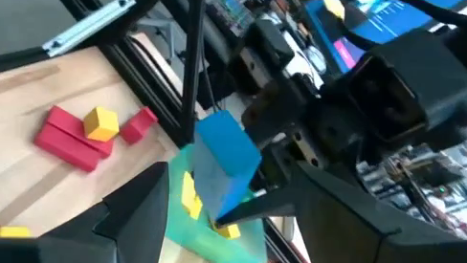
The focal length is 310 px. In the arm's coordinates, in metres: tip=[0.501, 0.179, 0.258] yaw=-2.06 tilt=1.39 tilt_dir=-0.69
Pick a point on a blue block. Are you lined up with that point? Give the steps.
Blue block: pixel (225, 162)
Spot straight below the gripper: below the image
Error right in the image: about 0.005 m
Error up in the image: about 0.015 m
Image right, in the arm's axes = (cos(yaw), sin(yaw)) = (cos(-2.06), sin(-2.06)) = (-0.470, -0.883)
Image up, in the arm's axes = (-sin(yaw), cos(yaw)) = (0.883, -0.470)
Move = error right * image right + error up * image up = 0.005 * (-0.470, -0.883) + 0.015 * (0.883, -0.470) = (0.011, -0.011) m
Target = tip + move = (0.501, 0.179) + (0.011, -0.011) = (0.512, 0.168) m
Distance to move = sqrt(0.011^2 + (-0.011)^2) = 0.016 m
Lined up (within 0.02 m)? 0.016 < 0.02, so yes
